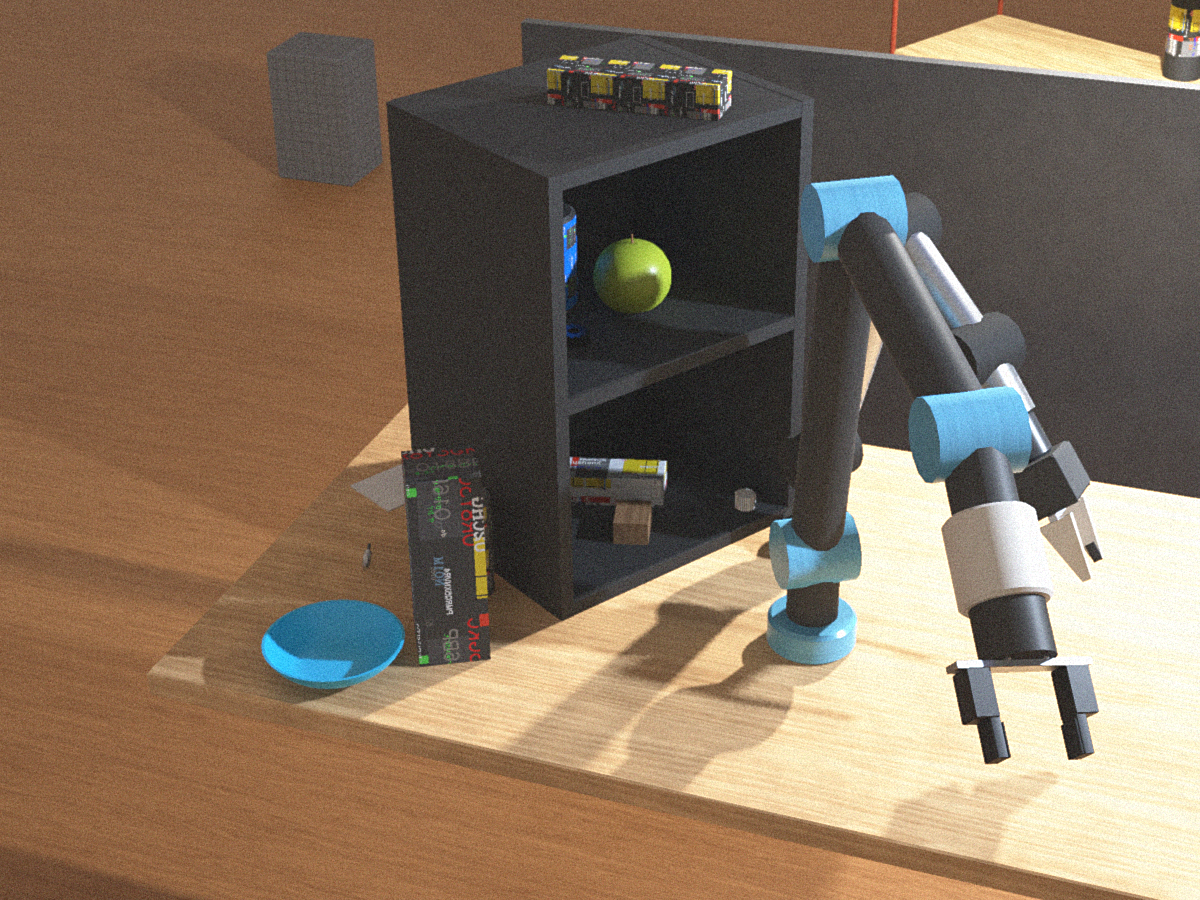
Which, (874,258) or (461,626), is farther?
(461,626)

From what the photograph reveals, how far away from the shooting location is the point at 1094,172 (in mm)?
2493

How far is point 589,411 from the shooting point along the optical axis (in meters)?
2.371

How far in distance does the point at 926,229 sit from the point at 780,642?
17.24 inches

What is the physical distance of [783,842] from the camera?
277.8 centimetres

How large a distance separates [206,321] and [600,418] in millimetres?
2099

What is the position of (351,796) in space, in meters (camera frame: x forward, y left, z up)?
(2.882, 0.363, -0.506)

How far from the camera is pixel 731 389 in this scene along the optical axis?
224.7 cm

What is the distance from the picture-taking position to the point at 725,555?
217.7 centimetres

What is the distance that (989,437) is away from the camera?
1.528 metres

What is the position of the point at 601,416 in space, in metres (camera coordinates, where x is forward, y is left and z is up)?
(2.387, -0.002, 0.041)

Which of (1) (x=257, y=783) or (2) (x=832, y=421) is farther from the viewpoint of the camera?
(1) (x=257, y=783)

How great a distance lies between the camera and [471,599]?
1.973 m

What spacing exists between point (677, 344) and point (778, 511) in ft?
0.895

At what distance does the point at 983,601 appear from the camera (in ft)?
4.886

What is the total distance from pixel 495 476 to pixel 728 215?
0.384 metres

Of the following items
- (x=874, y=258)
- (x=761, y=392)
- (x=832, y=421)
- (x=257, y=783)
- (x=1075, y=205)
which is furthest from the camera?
(x=257, y=783)
